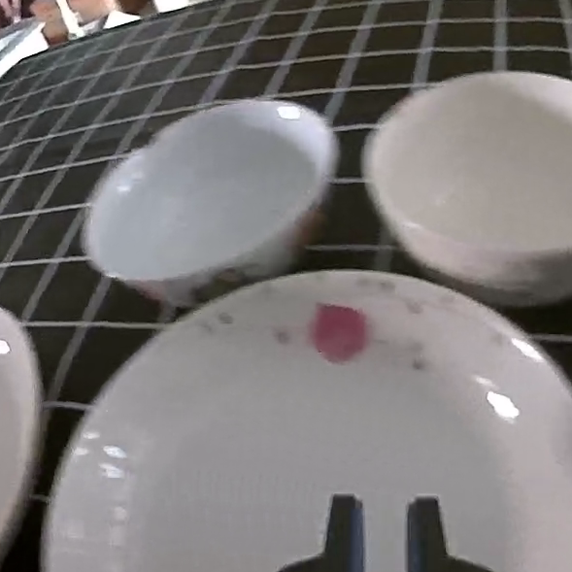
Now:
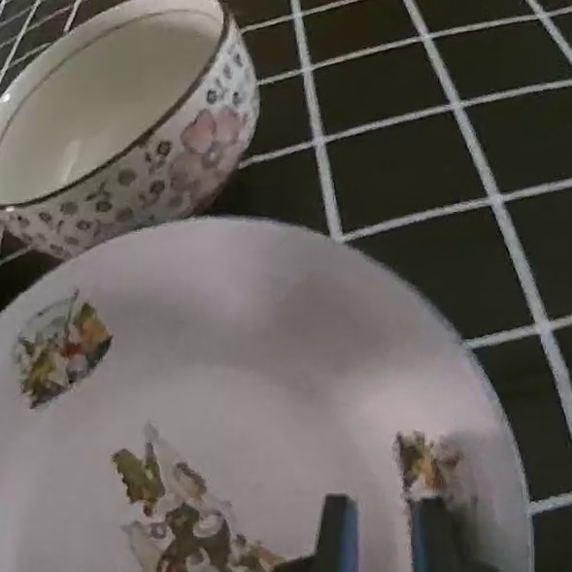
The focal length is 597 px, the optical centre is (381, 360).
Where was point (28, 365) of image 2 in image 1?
out of view
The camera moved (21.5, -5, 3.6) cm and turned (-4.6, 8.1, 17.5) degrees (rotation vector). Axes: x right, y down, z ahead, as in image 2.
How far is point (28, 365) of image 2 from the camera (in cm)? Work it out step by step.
Same point in image 1: out of view, so can't triangulate
Estimated depth ≈ 16.2 cm
